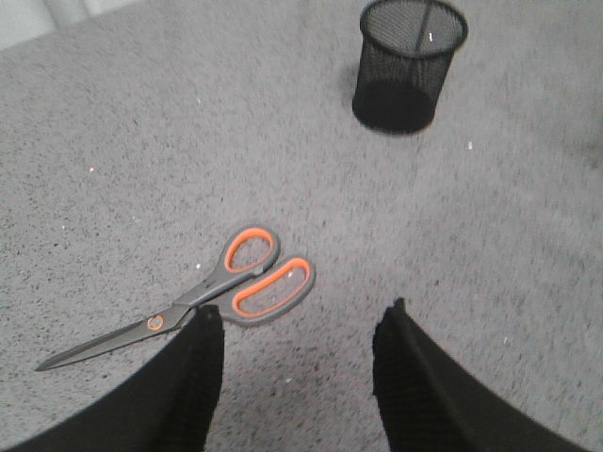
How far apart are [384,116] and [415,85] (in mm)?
45

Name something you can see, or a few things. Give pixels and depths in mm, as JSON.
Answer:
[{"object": "scissors", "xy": [221, 287], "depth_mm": 342}, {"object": "bucket", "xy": [405, 58], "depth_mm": 370}]

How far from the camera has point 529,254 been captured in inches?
14.76

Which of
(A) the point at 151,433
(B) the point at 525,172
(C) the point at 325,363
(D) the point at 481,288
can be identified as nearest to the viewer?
(A) the point at 151,433

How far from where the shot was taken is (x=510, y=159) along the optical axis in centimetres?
43.2

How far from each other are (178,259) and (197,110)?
16.4 centimetres

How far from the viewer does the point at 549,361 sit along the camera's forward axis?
1.073 ft

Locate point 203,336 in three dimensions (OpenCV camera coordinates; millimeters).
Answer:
(-20, 26, 93)

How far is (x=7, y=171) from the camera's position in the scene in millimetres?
407

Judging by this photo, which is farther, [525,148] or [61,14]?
[61,14]

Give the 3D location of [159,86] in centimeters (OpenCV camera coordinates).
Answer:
(-14.5, -12.3, 47.5)

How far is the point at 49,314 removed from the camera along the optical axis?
1.105 ft

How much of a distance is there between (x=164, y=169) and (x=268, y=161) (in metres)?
0.093

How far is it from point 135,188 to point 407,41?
0.282 meters

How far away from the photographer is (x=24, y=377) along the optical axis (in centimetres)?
31.3

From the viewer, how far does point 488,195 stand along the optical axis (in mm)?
408

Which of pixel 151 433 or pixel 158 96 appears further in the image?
pixel 158 96

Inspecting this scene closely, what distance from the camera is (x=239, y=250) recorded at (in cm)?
37.1
